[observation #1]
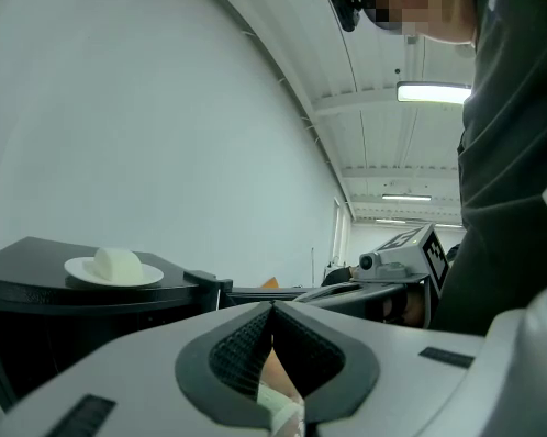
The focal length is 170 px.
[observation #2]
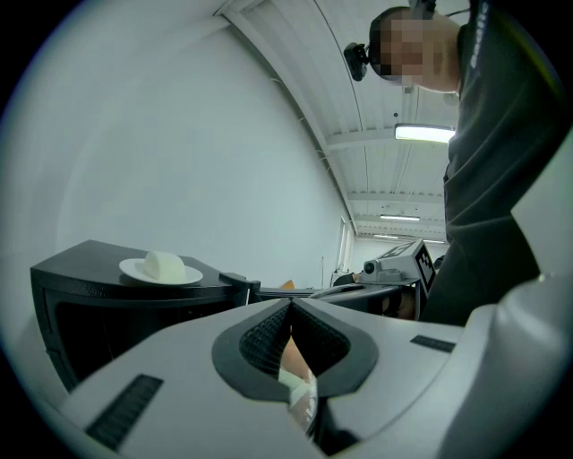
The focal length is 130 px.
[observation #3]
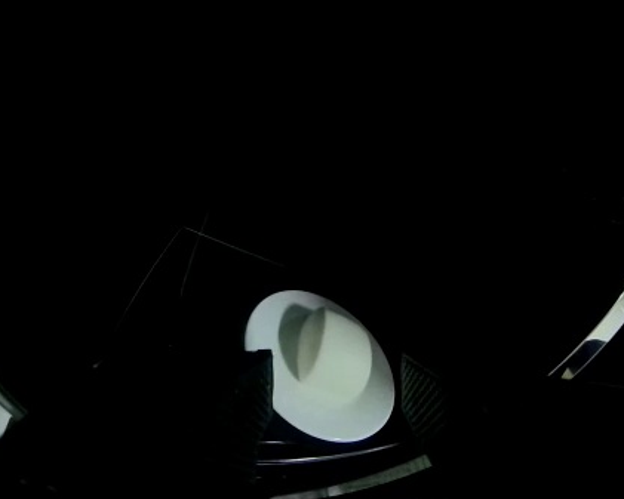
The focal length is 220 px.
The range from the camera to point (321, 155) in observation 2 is 2104 mm.
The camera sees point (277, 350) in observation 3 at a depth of 174 mm.
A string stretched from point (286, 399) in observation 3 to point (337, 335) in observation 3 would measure 63 mm.
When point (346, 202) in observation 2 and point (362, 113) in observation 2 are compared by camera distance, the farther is point (346, 202) in observation 2.
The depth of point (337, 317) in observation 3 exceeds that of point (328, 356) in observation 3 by 25 mm.
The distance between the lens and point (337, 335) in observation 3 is 178 mm.
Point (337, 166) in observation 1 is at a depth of 3072 mm.
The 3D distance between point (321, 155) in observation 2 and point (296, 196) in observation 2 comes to 1175 mm.
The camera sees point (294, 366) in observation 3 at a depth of 168 mm.
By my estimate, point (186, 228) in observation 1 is 755 mm from the camera.
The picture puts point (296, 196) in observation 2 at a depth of 1522 mm.
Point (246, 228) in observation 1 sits 1155 mm from the camera.
